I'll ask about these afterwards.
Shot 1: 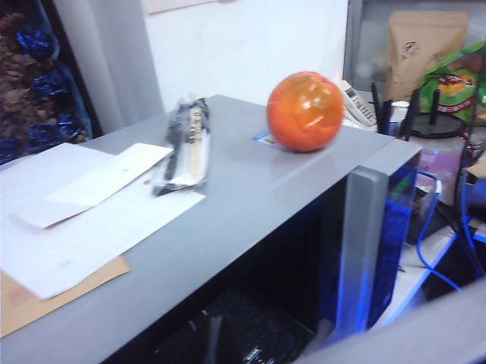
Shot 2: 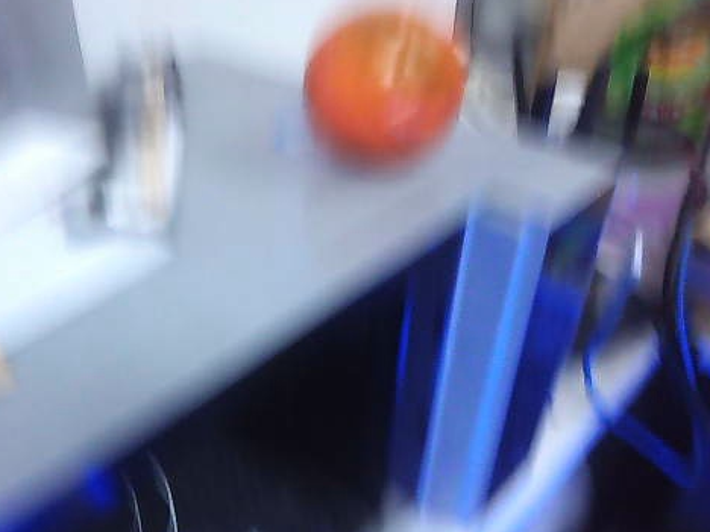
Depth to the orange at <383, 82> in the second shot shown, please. The depth of the orange at <383, 82> in the second shot shown is 30.0 centimetres.
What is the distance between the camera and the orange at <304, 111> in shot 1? Relative to the camera, the orange at <304, 111> in shot 1 sits at a depth of 31.3 centimetres.
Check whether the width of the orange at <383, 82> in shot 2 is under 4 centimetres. No.
